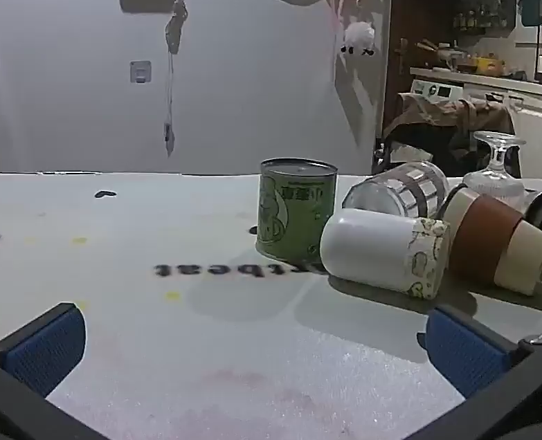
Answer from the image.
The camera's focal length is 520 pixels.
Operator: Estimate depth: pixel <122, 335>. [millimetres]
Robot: 332 millimetres
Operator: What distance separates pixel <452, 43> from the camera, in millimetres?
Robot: 3450 millimetres
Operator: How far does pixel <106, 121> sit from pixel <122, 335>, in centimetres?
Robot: 106.3 centimetres
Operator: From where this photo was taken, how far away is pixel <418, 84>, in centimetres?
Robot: 328.1 centimetres
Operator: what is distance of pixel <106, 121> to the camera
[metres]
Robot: 1.285 metres
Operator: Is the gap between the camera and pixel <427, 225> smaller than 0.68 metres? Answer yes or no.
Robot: yes
